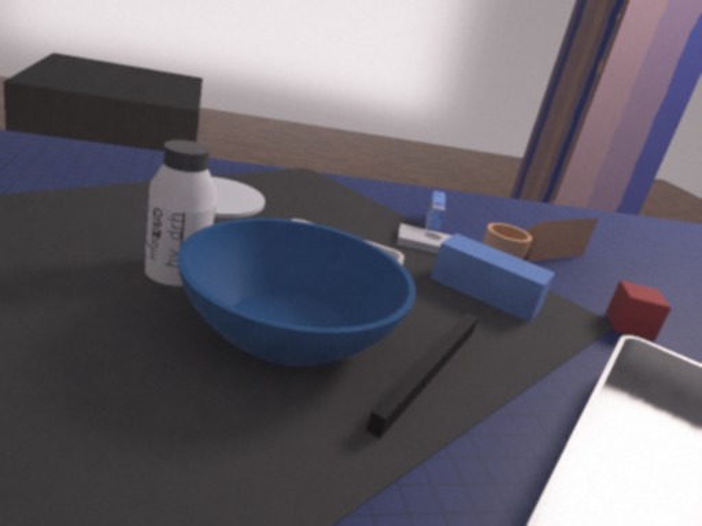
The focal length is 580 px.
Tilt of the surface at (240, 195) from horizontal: 0 degrees
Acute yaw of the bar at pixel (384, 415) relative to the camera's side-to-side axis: 59 degrees
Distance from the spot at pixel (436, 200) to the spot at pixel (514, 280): 17.4 cm
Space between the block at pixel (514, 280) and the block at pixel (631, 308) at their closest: 6.3 cm
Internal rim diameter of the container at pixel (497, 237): 3.7 cm
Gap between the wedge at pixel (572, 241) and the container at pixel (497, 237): 0.9 cm
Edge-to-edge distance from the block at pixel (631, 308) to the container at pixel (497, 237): 9.1 cm
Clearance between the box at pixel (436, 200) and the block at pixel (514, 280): 7.3 cm
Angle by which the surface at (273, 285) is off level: 41 degrees
